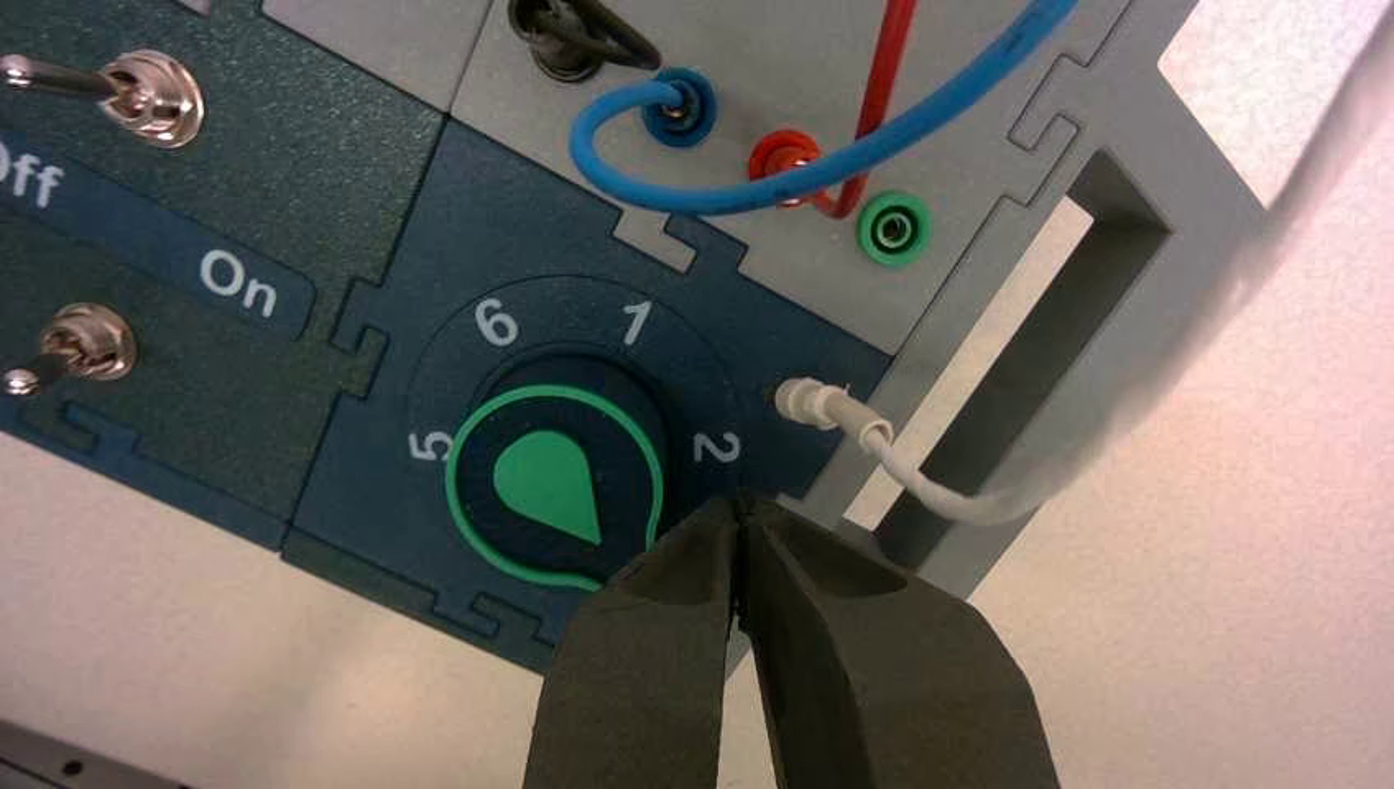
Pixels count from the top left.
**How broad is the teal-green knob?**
The teal-green knob: about 1.6 in.

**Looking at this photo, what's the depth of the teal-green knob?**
Approximately 5.1 in.

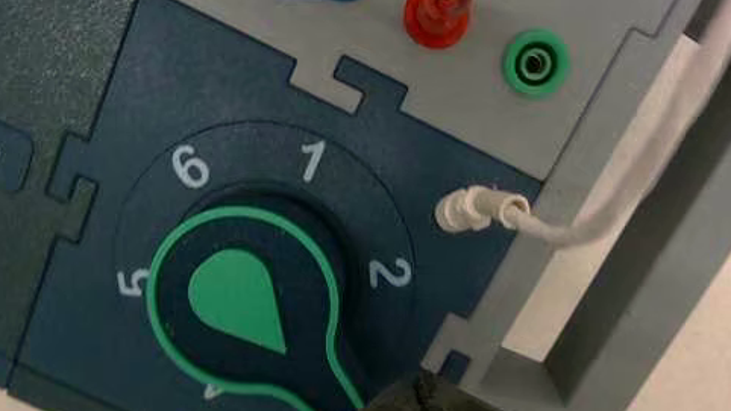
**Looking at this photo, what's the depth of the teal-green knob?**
Approximately 5.3 in.

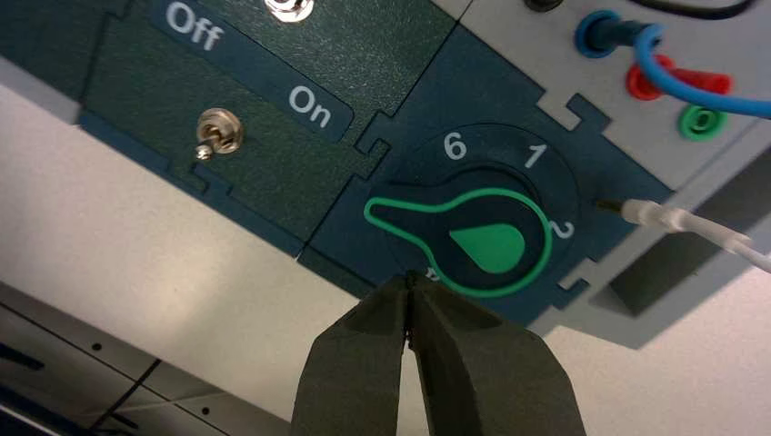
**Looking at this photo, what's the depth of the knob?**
Approximately 5.1 in.

